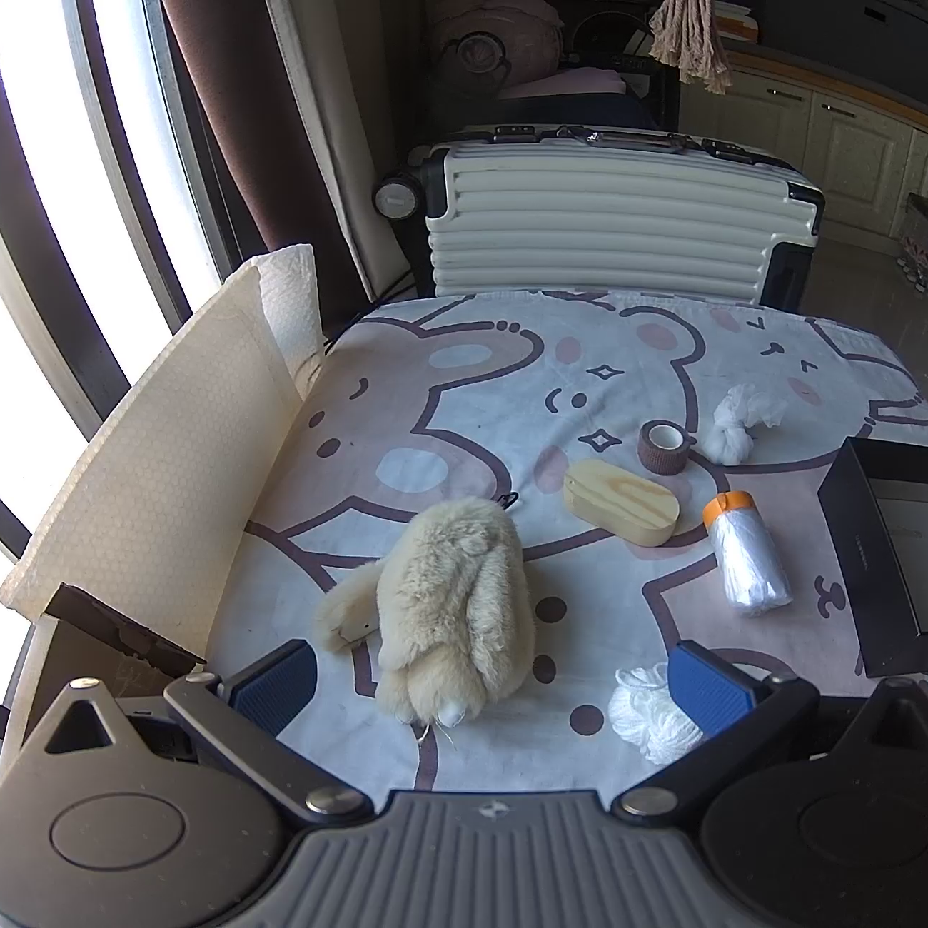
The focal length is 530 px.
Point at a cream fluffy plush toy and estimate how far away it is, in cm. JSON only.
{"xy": [451, 597], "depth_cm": 30.1}
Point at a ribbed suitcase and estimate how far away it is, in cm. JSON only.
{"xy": [527, 208], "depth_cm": 53.2}
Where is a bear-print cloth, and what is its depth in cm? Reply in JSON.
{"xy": [435, 400], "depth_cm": 51.5}
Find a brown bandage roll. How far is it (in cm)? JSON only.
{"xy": [665, 442], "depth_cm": 43.9}
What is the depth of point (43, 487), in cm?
36.9
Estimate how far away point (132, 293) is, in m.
0.409
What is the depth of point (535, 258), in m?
0.584
